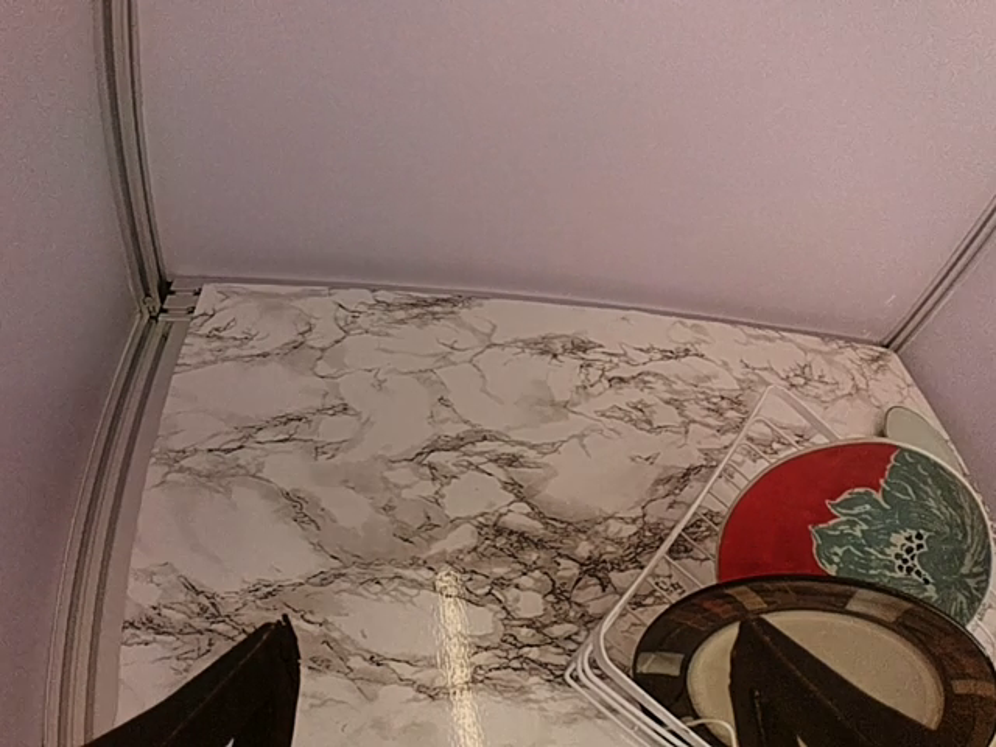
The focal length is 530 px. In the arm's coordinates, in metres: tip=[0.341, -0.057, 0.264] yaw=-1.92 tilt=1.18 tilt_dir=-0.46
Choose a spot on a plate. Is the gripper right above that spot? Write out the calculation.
Plate: pixel (876, 512)
Going straight down, the gripper lands at: (408, 734)
Error right in the picture ≈ 0.288 m
Error up in the picture ≈ 0.108 m
Picture right, in the arm's axes = (cos(yaw), sin(yaw)) = (cos(-1.92), sin(-1.92)) = (-0.342, -0.940)
Picture up, in the arm's axes = (-sin(yaw), cos(yaw)) = (0.940, -0.342)
Move = error right * picture right + error up * picture up = 0.288 * (-0.342, -0.940) + 0.108 * (0.940, -0.342) = (0.003, -0.308) m
Goal = tip + move = (0.341, -0.057) + (0.003, -0.308) = (0.344, -0.365) m
Distance to move = sqrt(0.003^2 + (-0.308)^2) = 0.308 m
Lined up (within 0.02 m)? 0.308 >= 0.02, so no
